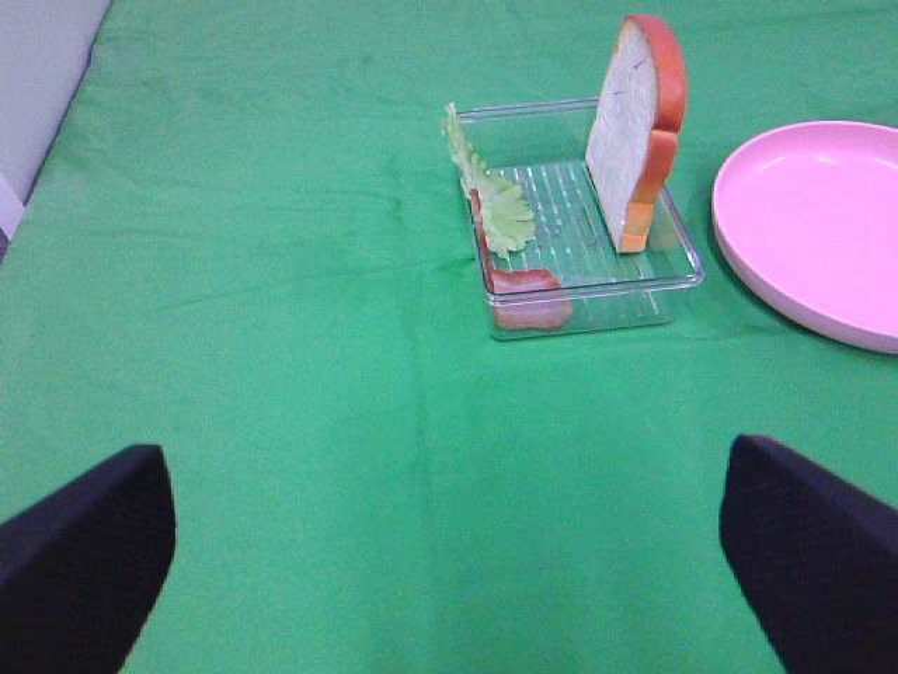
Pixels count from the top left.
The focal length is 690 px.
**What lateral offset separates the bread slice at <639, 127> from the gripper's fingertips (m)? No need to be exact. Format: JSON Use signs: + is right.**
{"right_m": 0.13}

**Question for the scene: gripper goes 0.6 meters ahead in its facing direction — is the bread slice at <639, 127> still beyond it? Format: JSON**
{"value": false}

